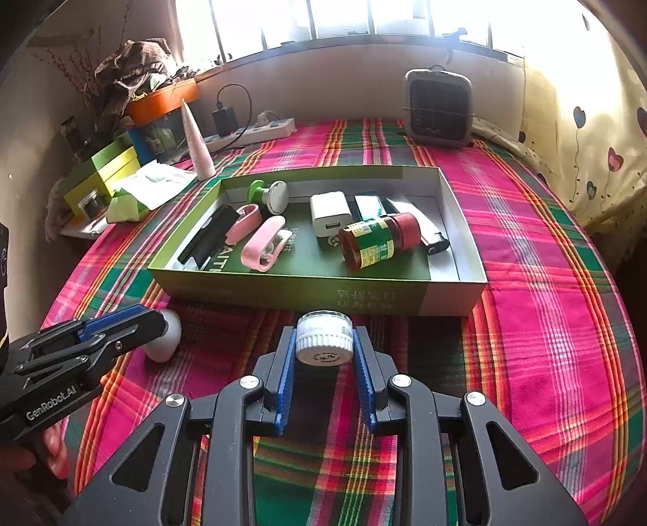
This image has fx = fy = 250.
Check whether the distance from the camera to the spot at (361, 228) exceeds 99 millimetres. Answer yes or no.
Yes
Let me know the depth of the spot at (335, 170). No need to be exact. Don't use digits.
Two hundred thirty-four millimetres
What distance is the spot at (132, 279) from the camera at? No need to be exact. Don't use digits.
Two hundred nineteen millimetres
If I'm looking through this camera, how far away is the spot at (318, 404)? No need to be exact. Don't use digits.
One hundred twenty-two millimetres
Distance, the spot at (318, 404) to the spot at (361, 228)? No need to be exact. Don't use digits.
One hundred thirteen millimetres
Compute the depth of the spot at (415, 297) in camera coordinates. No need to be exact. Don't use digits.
One hundred thirty-four millimetres
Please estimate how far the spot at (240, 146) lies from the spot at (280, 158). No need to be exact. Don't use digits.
One hundred seventy millimetres
